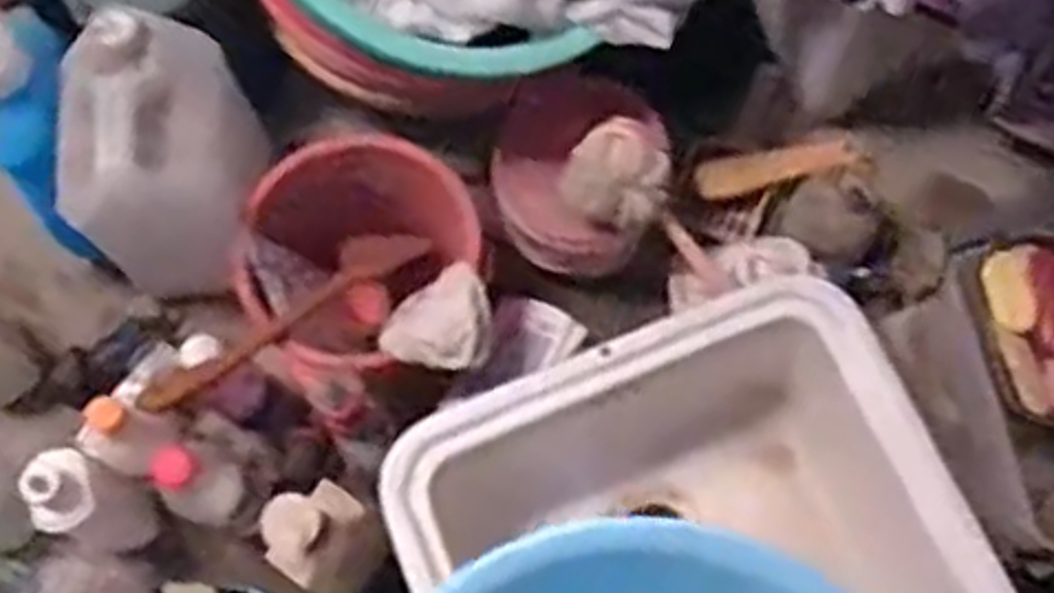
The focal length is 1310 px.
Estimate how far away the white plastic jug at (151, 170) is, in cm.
111.9
